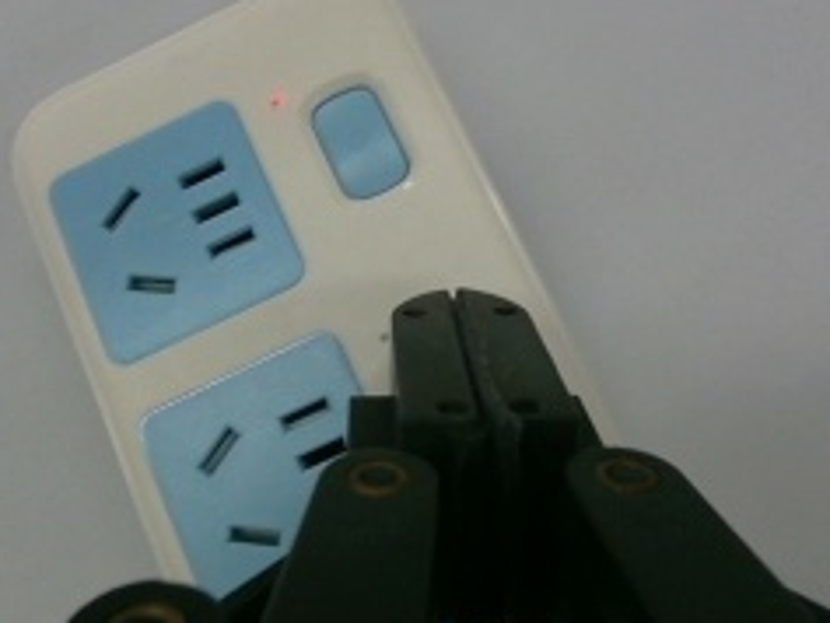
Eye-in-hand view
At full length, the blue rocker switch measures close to 18 millimeters.
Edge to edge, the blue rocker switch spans 12 millimeters.
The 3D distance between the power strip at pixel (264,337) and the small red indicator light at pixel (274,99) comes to 39 millimeters.
